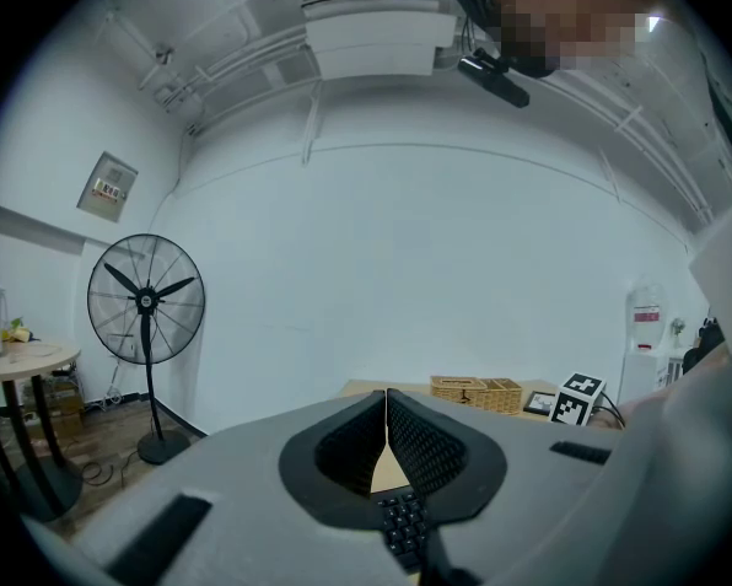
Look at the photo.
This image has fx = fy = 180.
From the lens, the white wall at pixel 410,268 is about 0.86 m away.
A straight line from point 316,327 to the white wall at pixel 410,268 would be 0.54 m long.
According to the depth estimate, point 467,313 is 0.79 m from the camera.
